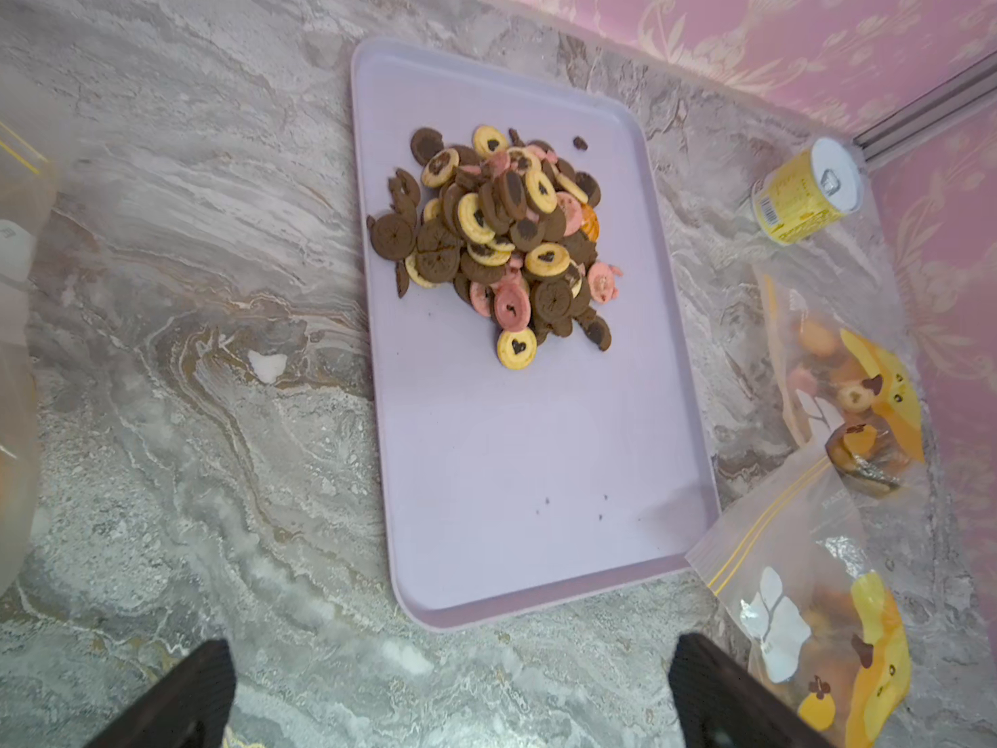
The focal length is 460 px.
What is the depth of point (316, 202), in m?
0.300
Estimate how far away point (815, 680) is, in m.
0.309
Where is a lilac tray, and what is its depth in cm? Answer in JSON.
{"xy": [548, 476], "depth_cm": 32.2}
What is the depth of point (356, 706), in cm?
25.0
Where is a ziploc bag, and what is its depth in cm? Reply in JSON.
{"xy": [779, 557], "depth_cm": 34.0}
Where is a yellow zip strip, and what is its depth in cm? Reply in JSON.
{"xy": [815, 470], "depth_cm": 37.2}
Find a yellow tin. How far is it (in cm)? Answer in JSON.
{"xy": [810, 193], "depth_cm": 43.5}
